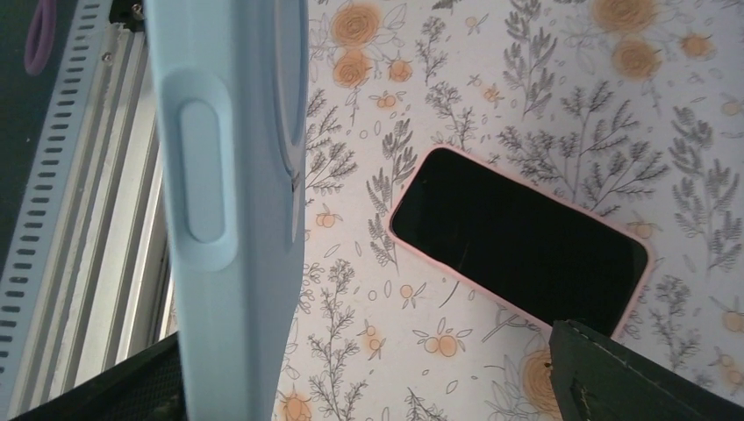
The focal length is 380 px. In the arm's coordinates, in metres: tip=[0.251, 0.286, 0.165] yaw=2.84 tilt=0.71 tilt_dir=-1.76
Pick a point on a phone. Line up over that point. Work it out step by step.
Phone: at (535, 252)
Where the gripper would land: (408, 328)
Offset right in the picture ≈ 0.079 m
Offset up in the picture ≈ 0.046 m
Picture right, in the arm's axes = (cos(yaw), sin(yaw)) = (cos(2.84), sin(2.84)) = (-0.955, 0.297)
Picture up, in the arm's axes = (-sin(yaw), cos(yaw)) = (-0.297, -0.955)
Move = offset right × picture right + offset up × picture up = 0.079 × (-0.955, 0.297) + 0.046 × (-0.297, -0.955) = (-0.089, -0.020) m
Target = tip + move = (0.251, 0.286) + (-0.089, -0.020) = (0.162, 0.266) m
Distance to move = √((-0.089)² + (-0.020)²) = 0.091 m
Lined up already (within 0.02 m)? 0.091 ≥ 0.02, so no
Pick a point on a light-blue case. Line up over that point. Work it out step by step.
Light-blue case: at (228, 44)
Where the gripper would land: (408, 328)
Offset right in the picture ≈ -0.011 m
Offset up in the picture ≈ 0.039 m
Picture right, in the arm's axes = (cos(yaw), sin(yaw)) = (cos(2.84), sin(2.84)) = (-0.955, 0.297)
Picture up, in the arm's axes = (-sin(yaw), cos(yaw)) = (-0.297, -0.955)
Move = offset right × picture right + offset up × picture up = -0.011 × (-0.955, 0.297) + 0.039 × (-0.297, -0.955) = (-0.001, -0.041) m
Target = tip + move = (0.251, 0.286) + (-0.001, -0.041) = (0.250, 0.245) m
Distance to move = √((-0.001)² + (-0.041)²) = 0.041 m
Lined up already (within 0.02 m)? 0.041 ≥ 0.02, so no
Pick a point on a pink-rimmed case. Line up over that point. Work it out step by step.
Pink-rimmed case: at (499, 171)
Where the gripper would land: (408, 328)
Offset right in the picture ≈ 0.064 m
Offset up in the picture ≈ 0.103 m
Picture right, in the arm's axes = (cos(yaw), sin(yaw)) = (cos(2.84), sin(2.84)) = (-0.955, 0.297)
Picture up, in the arm's axes = (-sin(yaw), cos(yaw)) = (-0.297, -0.955)
Move = offset right × picture right + offset up × picture up = 0.064 × (-0.955, 0.297) + 0.103 × (-0.297, -0.955) = (-0.092, -0.079) m
Target = tip + move = (0.251, 0.286) + (-0.092, -0.079) = (0.159, 0.207) m
Distance to move = √((-0.092)² + (-0.079)²) = 0.121 m
Lined up already (within 0.02 m)? 0.121 ≥ 0.02, so no
